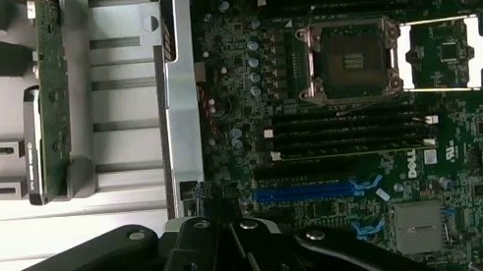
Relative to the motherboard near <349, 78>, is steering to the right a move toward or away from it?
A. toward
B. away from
A
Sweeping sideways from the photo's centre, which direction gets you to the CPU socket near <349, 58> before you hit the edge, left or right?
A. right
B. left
A
